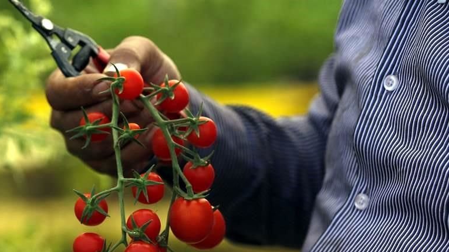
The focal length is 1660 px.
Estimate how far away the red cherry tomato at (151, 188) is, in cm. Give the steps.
Endpoints: (131, 188), (165, 188)
Real span ~ 2.1 cm
Span in pixels = 165 - 131 = 34 px
Distance from the camera = focal length * real span / span in pixels = 1660 * 2.1 / 34 = 102.5 cm
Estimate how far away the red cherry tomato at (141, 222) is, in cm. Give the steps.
Endpoints: (128, 217), (159, 233)
Real span ~ 2.2 cm
Span in pixels = sqrt((159 - 128)**2 + (233 - 217)**2) = 35 px
Distance from the camera = focal length * real span / span in pixels = 1660 * 2.2 / 35 = 104.3 cm
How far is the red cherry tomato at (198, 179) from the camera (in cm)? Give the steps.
Endpoints: (183, 173), (214, 173)
Real span ~ 2.0 cm
Span in pixels = 214 - 183 = 31 px
Distance from the camera = focal length * real span / span in pixels = 1660 * 2.0 / 31 = 107.1 cm
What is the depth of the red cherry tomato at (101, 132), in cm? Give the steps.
Endpoints: (79, 121), (109, 121)
Real span ~ 2.0 cm
Span in pixels = 109 - 79 = 30 px
Distance from the camera = focal length * real span / span in pixels = 1660 * 2.0 / 30 = 110.7 cm
